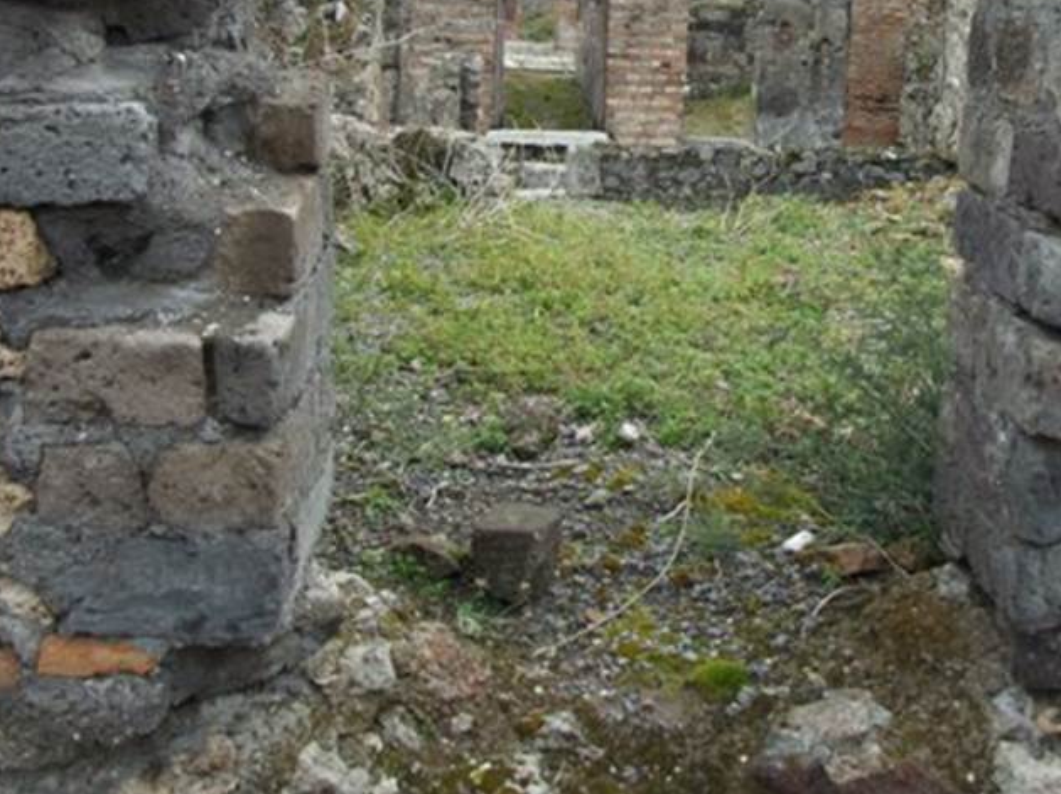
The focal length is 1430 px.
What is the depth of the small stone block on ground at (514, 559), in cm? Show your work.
Edges: (514, 501), (514, 605)
Physical size ≈ 23.5 cm
Size in pixels = 605 - 501 = 104 px
Depth = focal length × physical size / size in pixels = 1430 × 23.5 / 104 = 323.1 cm
